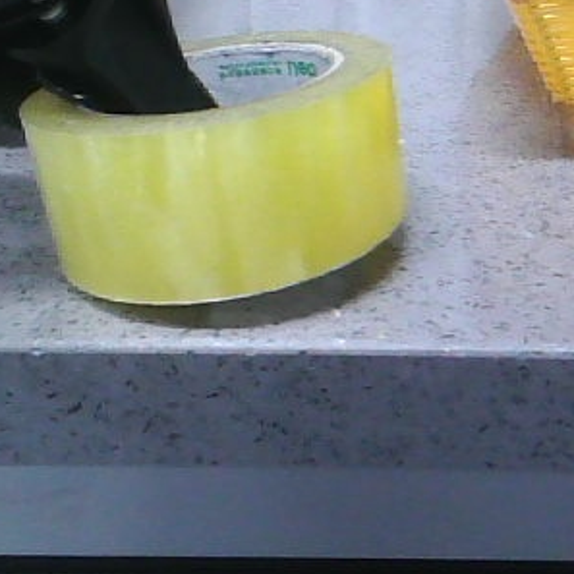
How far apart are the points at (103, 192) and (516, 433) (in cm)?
12.8
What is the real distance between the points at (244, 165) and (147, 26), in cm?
7.8
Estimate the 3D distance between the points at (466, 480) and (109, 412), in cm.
11.0
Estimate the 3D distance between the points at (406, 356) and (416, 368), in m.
0.004
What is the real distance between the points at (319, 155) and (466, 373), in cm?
7.0
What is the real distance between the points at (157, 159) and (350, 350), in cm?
7.1
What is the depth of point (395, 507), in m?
0.30
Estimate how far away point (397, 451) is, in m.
0.26
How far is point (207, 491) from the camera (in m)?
0.29
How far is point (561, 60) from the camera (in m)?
0.36
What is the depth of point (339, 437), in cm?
26.2
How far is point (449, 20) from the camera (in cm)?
88.1
